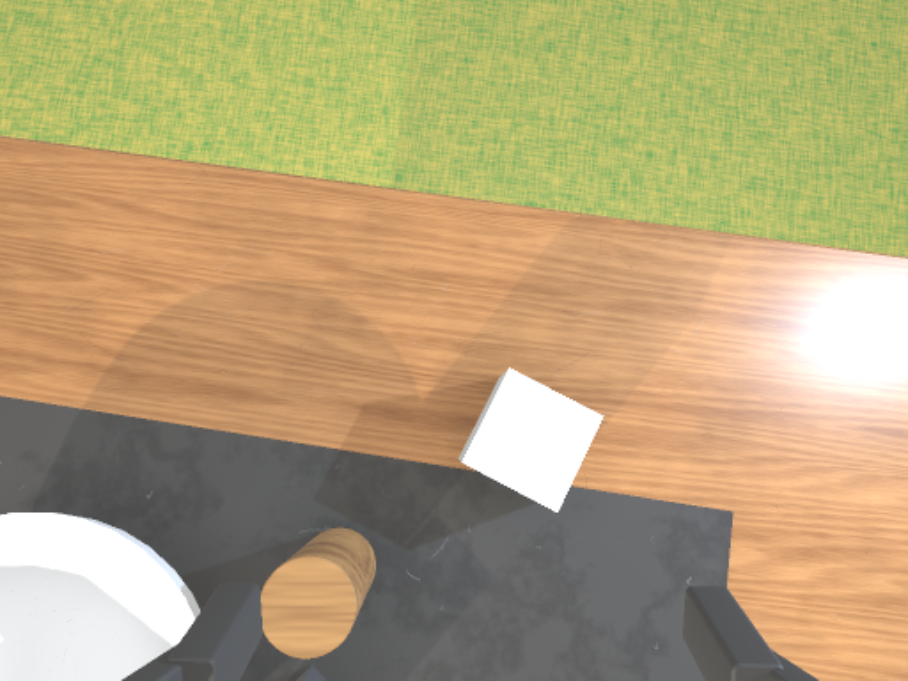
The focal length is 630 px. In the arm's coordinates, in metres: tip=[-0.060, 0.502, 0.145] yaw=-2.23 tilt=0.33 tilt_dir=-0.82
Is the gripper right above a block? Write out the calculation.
Block: pixel (531, 438)
Going straight down, the gripper lands at: (452, 516)
Offset right in the picture ≈ 0.036 m
Offset up in the picture ≈ 0.040 m
Picture right, in the arm's axes = (cos(yaw), sin(yaw)) = (cos(-2.23), sin(-2.23)) = (-0.612, -0.790)
Picture up, in the arm's axes = (-sin(yaw), cos(yaw)) = (0.790, -0.612)
Move = offset right × picture right + offset up × picture up = 0.036 × (-0.612, -0.790) + 0.040 × (0.790, -0.612) = (0.010, -0.053) m
Target = tip + move = (-0.060, 0.502) + (0.010, -0.053) = (-0.050, 0.449) m
Distance to move = √(0.010² + (-0.053)²) = 0.054 m
Lined up (within 0.02 m)? 0.054 ≥ 0.02, so no
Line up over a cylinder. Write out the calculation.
Cylinder: pixel (318, 593)
Going straight down, the gripper lands at: (452, 516)
Offset right in the picture ≈ -0.055 m
Offset up in the picture ≈ -0.020 m
Picture right, in the arm's axes = (cos(yaw), sin(yaw)) = (cos(-2.23), sin(-2.23)) = (-0.612, -0.790)
Picture up, in the arm's axes = (-sin(yaw), cos(yaw)) = (0.790, -0.612)
Move = offset right × picture right + offset up × picture up = -0.055 × (-0.612, -0.790) + (-0.020) × (0.790, -0.612) = (0.018, 0.056) m
Target = tip + move = (-0.060, 0.502) + (0.018, 0.056) = (-0.042, 0.558) m
Distance to move = √(0.018² + 0.056²) = 0.059 m
Lined up before moving (within 0.02 m)? 0.059 ≥ 0.02, so no
